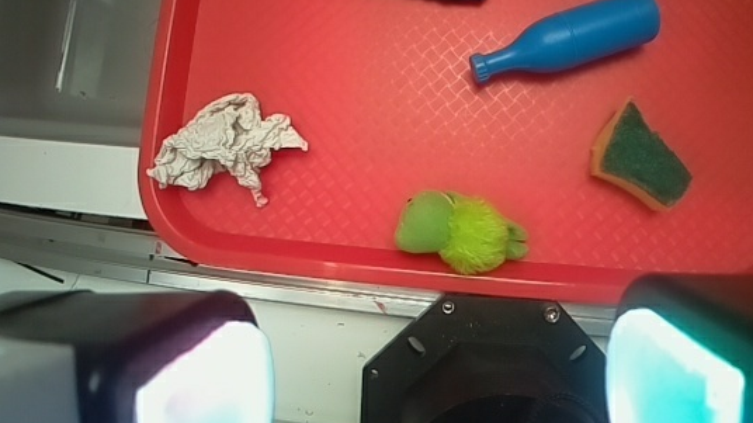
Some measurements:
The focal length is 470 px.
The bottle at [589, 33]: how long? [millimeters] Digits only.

118

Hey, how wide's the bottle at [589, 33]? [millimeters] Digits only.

33

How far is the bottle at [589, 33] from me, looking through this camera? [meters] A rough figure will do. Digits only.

0.27

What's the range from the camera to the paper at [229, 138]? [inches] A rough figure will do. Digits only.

11

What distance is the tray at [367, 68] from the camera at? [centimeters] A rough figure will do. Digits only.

30

